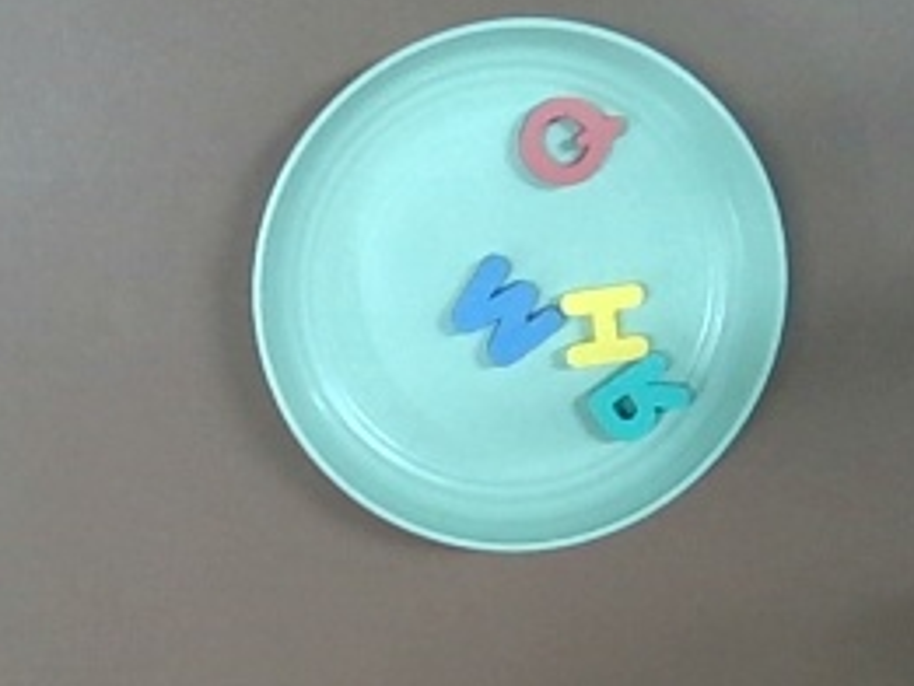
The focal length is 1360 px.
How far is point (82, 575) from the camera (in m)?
0.559
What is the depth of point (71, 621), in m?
0.563
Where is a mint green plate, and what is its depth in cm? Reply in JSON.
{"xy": [407, 183], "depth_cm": 51.7}
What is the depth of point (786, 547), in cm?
55.8
